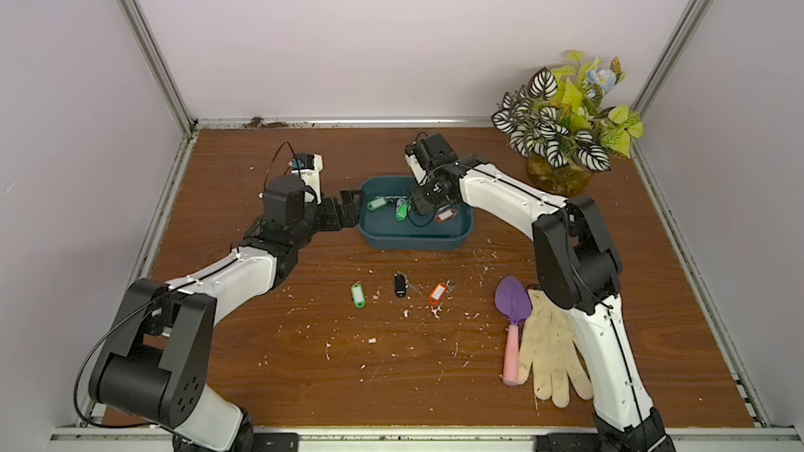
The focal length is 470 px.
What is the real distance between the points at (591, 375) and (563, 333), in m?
0.222
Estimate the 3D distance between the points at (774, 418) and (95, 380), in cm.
107.0
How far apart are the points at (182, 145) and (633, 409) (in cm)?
115.7
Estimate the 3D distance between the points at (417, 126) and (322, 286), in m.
0.494
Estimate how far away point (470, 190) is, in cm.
74.6
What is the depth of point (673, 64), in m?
1.083
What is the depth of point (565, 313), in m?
0.635
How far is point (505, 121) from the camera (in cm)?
95.0
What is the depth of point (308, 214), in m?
0.804
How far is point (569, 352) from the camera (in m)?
0.854
